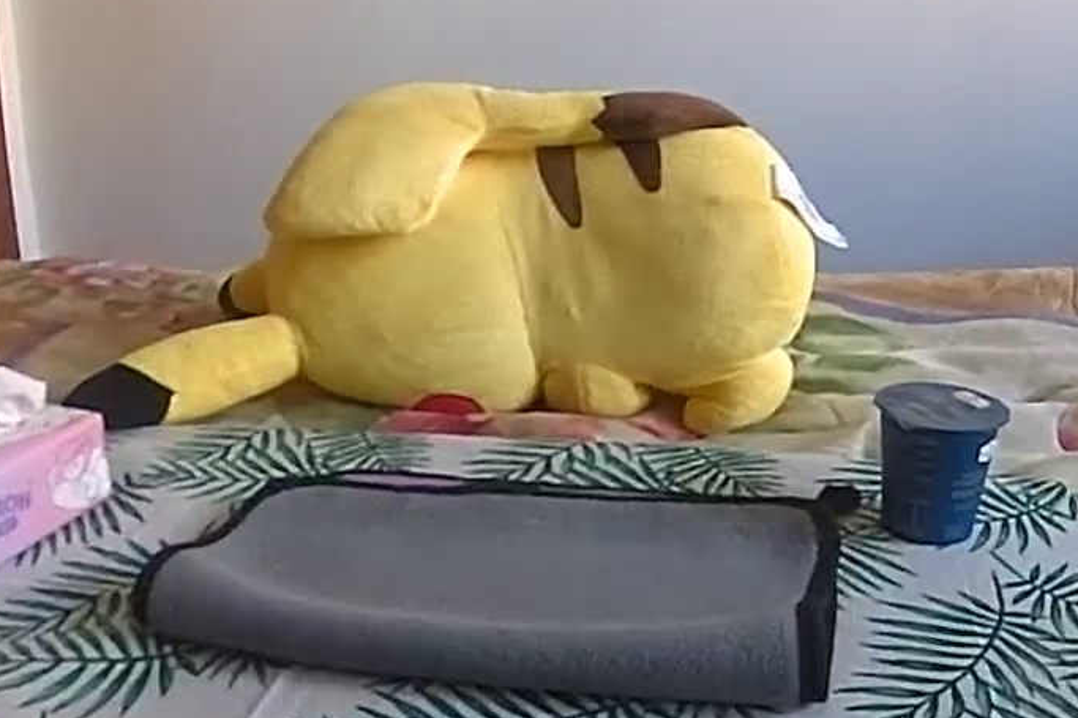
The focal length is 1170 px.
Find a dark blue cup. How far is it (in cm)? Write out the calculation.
Pixel: (939, 431)
Edge pixels: (943, 384), (943, 545)
Size in pixels = 545 - 384 = 161 px
Actual size ~ 8.1 cm
Depth = focal length * actual size / size in pixels = 1170 * 8.1 / 161 = 58.9 cm
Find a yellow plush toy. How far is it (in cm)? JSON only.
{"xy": [589, 253], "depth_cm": 75.5}
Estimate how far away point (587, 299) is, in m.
0.76
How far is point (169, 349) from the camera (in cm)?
73.6
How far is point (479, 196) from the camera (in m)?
0.76
